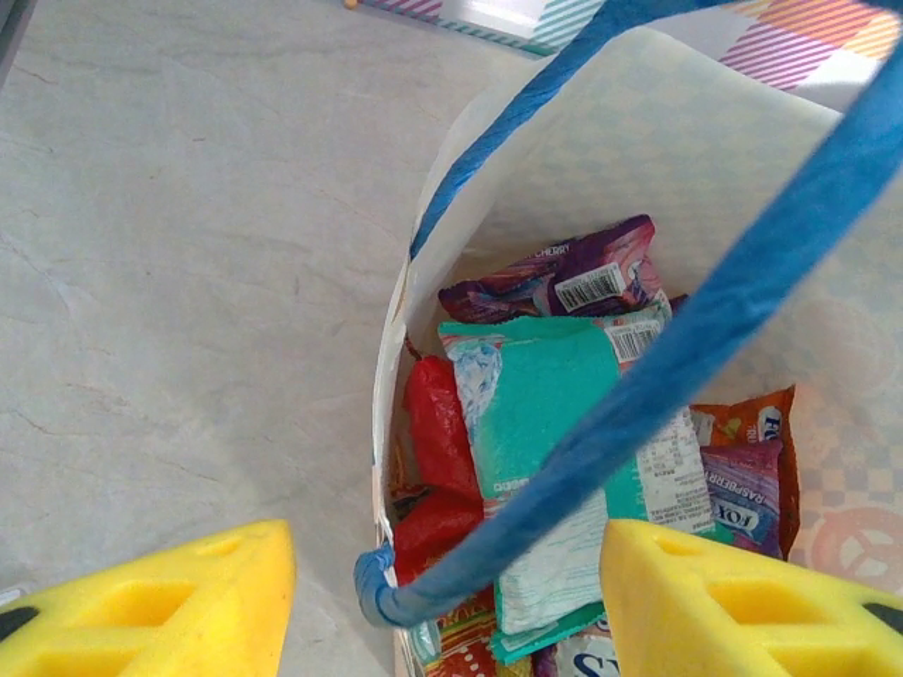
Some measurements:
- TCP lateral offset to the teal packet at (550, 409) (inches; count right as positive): 2
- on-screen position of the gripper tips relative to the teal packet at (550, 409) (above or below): below
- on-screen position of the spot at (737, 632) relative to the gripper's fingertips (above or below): below
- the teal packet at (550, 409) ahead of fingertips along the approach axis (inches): 6
